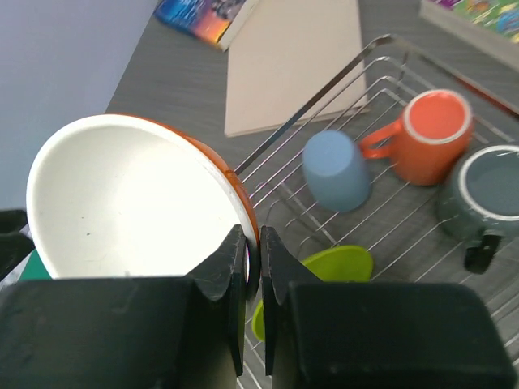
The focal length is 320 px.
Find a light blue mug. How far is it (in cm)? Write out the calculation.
Location: (336, 170)
Opposite edges: (306, 184), (363, 158)
Size in the image = sqrt((363 - 306)^2 + (184 - 158)^2) = 63 px
True size ≈ 6.6 cm
Depth = focal length * true size / size in the image = 320 * 6.6 / 63 = 33.5 cm
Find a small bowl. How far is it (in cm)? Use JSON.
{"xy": [130, 203], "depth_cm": 16.6}
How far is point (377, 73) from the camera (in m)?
0.47
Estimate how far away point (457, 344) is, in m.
0.03
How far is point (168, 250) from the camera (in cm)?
17.3
